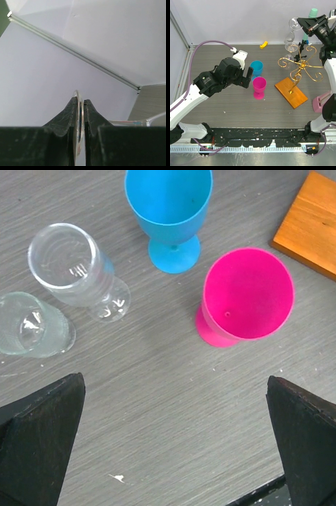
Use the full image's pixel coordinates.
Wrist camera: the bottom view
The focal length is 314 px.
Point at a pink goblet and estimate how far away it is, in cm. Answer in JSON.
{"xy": [246, 297], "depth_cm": 36.3}
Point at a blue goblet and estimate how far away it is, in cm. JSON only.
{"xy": [168, 206], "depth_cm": 37.1}
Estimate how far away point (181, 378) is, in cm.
43.7
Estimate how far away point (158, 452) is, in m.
0.429
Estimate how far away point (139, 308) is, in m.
0.444
